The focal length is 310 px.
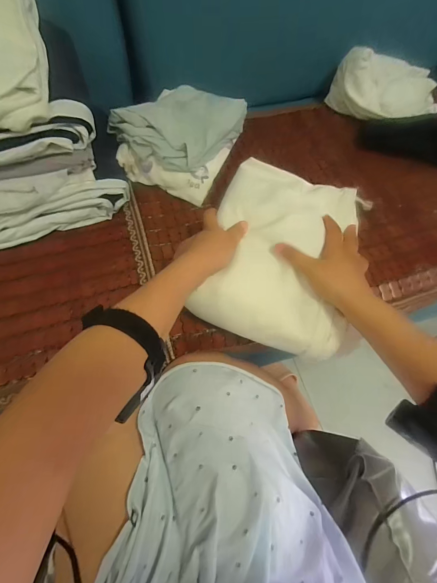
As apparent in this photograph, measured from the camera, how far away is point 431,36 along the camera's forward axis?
2.641ft

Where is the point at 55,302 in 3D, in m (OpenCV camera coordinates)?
(-0.236, 0.015, 0.450)

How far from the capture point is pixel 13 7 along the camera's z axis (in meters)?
0.421

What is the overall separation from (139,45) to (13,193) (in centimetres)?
38.1

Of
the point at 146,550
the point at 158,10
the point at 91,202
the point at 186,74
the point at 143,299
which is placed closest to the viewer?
the point at 143,299

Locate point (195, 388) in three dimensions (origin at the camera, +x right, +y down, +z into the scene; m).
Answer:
(-0.028, 0.120, 0.385)

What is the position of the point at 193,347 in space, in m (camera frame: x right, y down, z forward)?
(-0.036, 0.080, 0.438)

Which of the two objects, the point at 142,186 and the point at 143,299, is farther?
the point at 142,186

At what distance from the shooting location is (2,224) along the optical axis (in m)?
0.482

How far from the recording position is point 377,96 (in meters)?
0.640

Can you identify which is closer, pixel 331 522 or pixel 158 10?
pixel 331 522

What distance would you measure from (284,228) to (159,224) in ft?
0.706

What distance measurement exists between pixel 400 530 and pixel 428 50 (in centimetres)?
107.1

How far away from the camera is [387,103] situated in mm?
631

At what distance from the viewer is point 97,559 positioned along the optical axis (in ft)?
1.080

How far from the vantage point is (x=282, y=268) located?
0.400 meters

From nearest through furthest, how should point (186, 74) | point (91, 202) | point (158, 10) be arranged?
1. point (91, 202)
2. point (158, 10)
3. point (186, 74)

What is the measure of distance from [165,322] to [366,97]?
0.658 m

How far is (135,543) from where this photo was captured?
0.332 meters

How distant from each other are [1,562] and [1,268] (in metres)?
0.439

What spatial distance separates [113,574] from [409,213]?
67.3 centimetres

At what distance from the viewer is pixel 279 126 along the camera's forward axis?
2.195ft
